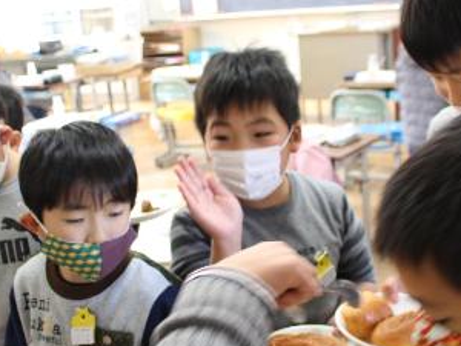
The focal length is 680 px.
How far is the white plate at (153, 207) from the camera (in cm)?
327.3
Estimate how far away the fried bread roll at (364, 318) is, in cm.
157.4
